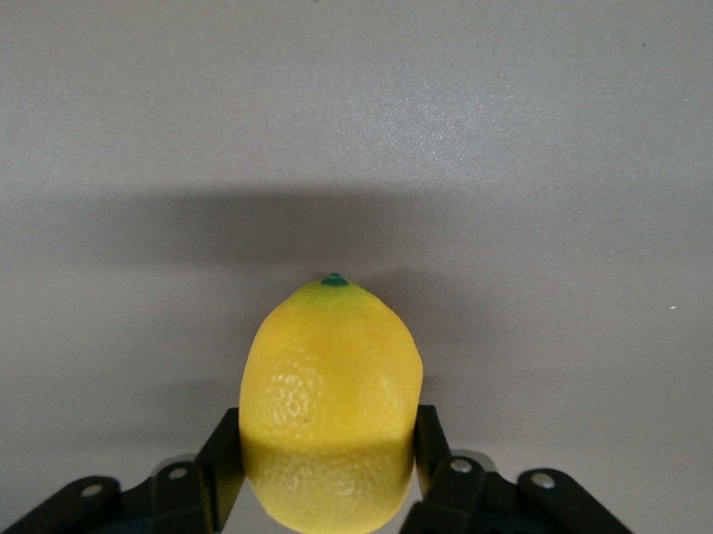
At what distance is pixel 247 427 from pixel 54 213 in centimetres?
11.4

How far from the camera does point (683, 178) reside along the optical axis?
0.160 meters

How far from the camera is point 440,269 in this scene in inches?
6.62

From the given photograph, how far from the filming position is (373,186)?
0.530 feet

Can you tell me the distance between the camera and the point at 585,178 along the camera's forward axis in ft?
0.527

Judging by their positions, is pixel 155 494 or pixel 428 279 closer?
pixel 155 494

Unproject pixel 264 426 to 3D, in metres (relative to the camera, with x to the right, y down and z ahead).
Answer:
(-0.027, 0.046, 0.124)

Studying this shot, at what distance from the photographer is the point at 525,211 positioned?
0.163 metres

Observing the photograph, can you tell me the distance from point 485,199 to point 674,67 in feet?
0.263

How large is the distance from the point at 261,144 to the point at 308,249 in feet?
0.141

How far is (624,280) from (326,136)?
0.421ft

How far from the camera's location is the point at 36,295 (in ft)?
0.561

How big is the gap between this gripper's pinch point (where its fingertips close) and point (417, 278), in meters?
0.065

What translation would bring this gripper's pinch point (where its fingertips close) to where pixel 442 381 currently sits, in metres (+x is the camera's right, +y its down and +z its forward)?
(0.045, -0.013, 0.014)

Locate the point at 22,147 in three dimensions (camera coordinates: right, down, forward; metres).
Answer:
(-0.126, -0.045, 0.159)

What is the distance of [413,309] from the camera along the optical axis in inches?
6.75

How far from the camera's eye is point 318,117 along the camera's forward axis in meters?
0.157

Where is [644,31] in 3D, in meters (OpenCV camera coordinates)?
(0.100, -0.083, 0.150)

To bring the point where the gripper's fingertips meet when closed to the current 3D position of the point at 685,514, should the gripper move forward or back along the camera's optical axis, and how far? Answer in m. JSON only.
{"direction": "forward", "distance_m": 0.027}

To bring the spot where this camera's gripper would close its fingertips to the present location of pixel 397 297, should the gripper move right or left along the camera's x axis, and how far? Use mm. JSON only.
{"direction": "right", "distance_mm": 26}

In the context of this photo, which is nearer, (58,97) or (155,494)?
(155,494)

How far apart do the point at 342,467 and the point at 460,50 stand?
143 millimetres

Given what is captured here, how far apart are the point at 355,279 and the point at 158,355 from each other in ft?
0.286

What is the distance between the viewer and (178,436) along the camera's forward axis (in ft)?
0.603
